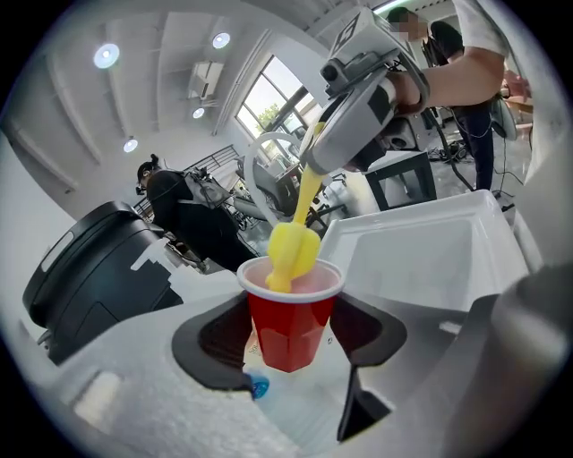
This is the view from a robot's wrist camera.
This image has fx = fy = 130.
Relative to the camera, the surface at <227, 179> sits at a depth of 536 cm.
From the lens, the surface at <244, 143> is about 526 cm away.
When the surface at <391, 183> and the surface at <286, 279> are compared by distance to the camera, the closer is the surface at <286, 279>.
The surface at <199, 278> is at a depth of 14 cm.
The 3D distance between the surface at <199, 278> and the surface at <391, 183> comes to 136 cm.
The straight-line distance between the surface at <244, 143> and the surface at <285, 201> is 552 cm.
